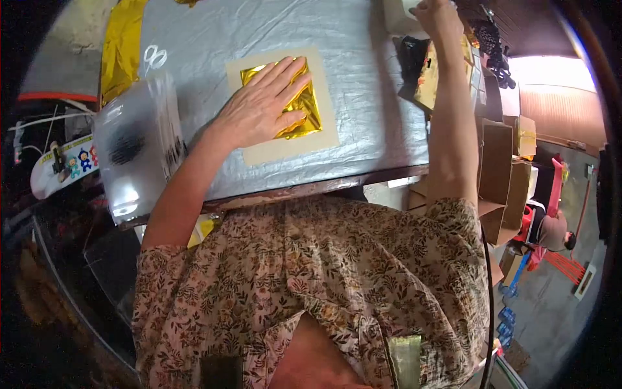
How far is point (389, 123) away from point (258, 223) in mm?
301

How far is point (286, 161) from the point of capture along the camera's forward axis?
334 millimetres

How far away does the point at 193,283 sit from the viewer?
0.202m

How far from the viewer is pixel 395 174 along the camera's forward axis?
14.07 inches

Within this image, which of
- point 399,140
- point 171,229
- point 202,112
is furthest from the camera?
point 399,140

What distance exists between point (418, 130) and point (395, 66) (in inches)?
5.52

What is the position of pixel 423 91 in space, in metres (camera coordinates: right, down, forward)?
(0.222, -0.196, 0.296)

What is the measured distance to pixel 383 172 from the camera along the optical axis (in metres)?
0.354

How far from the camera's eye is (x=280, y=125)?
0.978ft

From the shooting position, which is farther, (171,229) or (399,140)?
(399,140)

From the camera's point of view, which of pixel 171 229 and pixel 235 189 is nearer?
pixel 171 229

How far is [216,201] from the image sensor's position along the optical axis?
31.8 centimetres

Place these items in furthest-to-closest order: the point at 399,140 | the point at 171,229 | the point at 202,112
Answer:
the point at 399,140 > the point at 202,112 > the point at 171,229

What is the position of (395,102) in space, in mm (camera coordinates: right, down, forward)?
(171, -177, 330)

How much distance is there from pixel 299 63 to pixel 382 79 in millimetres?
159

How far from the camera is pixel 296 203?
1.264 feet

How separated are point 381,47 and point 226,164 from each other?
0.375 metres

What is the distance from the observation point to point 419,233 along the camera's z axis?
0.235 metres

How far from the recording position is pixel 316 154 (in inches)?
13.35

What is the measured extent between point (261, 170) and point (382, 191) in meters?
0.978

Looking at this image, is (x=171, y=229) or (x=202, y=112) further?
(x=202, y=112)

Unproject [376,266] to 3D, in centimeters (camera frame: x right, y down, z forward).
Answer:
(8.6, 8.9, 22.4)

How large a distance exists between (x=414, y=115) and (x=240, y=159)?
34.5 cm
